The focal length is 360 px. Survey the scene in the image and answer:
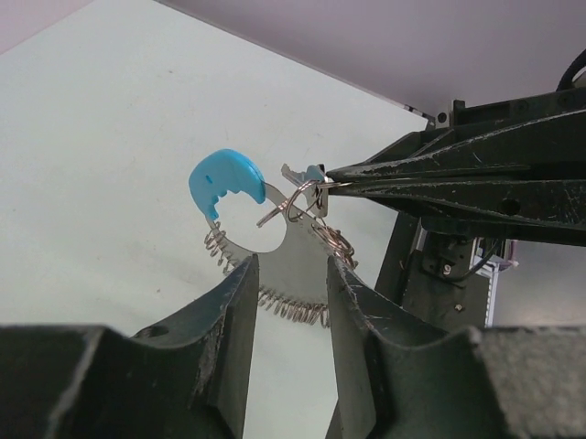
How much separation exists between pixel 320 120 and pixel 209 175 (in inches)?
18.28

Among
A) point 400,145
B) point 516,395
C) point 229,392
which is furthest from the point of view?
point 400,145

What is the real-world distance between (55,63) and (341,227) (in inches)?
21.71

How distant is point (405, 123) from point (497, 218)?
1.820 feet

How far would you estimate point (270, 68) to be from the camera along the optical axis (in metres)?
0.701

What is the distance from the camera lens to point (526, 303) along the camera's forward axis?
1.703 feet

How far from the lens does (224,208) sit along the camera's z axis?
515 mm

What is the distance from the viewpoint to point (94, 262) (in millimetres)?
436

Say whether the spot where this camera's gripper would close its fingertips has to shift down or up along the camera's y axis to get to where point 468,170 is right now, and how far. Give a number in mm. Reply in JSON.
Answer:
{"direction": "up", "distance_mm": 41}

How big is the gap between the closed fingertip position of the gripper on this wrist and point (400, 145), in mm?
101

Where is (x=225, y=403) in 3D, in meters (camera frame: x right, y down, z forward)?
(-0.016, 0.042, 0.083)

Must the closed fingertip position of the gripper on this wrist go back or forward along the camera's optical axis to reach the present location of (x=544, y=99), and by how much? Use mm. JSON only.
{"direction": "forward", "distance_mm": 19}

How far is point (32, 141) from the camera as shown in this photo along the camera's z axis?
51.1cm

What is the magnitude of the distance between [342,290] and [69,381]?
3.24 inches

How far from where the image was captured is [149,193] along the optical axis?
50.4cm

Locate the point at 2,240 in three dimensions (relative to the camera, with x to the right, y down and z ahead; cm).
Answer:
(-35.6, 2.3, 42.9)

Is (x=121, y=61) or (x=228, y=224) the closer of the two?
(x=228, y=224)

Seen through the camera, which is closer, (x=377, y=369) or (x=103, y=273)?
(x=377, y=369)

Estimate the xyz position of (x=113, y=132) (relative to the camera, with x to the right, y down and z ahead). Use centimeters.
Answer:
(-28.1, -13.9, 54.8)

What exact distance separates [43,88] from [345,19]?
0.551m

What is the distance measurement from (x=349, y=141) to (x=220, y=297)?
22.40 inches

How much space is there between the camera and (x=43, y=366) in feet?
0.107

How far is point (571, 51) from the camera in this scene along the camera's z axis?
0.598 m

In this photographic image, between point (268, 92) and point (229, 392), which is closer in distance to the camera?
point (229, 392)

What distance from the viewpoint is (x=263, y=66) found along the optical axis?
699mm

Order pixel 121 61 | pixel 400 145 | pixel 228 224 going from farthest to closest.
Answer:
pixel 121 61 → pixel 228 224 → pixel 400 145

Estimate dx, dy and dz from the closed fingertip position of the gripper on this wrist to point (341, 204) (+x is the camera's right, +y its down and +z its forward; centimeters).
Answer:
(7.2, -4.6, 40.9)
